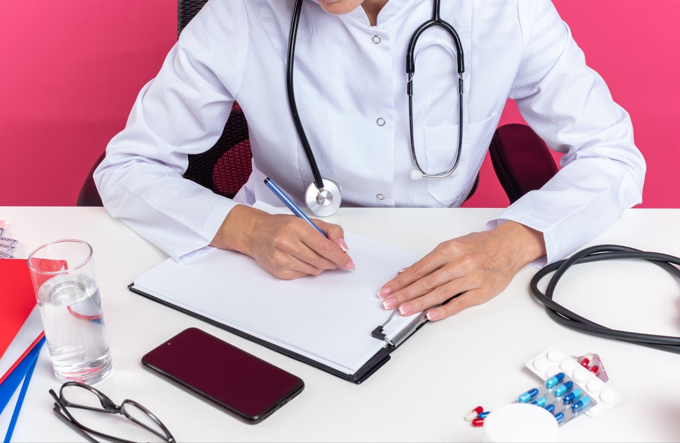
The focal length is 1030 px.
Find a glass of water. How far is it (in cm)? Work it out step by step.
Position in the image: (71, 310)
Edge pixels: (56, 242), (88, 384)
Size in the image = sqrt((88 - 56)^2 + (384 - 242)^2) = 146 px
Real size: about 14.4 cm
Distance = focal length * real size / size in the image = 1030 * 14.4 / 146 = 101.6 cm
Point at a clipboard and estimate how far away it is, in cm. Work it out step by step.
Position in the image: (295, 306)
Edge pixels: (134, 282), (423, 322)
Size in the image = sqrt((423 - 134)^2 + (322 - 282)^2) = 292 px
Real size: about 32.0 cm
Distance = focal length * real size / size in the image = 1030 * 32.0 / 292 = 112.9 cm
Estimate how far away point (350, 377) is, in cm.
103.1
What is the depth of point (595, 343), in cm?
107.8
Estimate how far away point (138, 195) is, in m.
1.302
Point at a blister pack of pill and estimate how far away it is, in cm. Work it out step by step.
Position in the image: (578, 376)
Edge pixels: (538, 354), (615, 405)
Size in the image = sqrt((615 - 538)^2 + (405 - 354)^2) = 92 px
Real size: about 9.1 cm
Distance = focal length * real size / size in the image = 1030 * 9.1 / 92 = 101.9 cm
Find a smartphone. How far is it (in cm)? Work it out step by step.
Position in the image: (223, 374)
Edge pixels: (154, 350), (290, 400)
Size in the image = sqrt((290 - 154)^2 + (400 - 350)^2) = 145 px
Real size: about 14.5 cm
Distance = focal length * real size / size in the image = 1030 * 14.5 / 145 = 103.0 cm
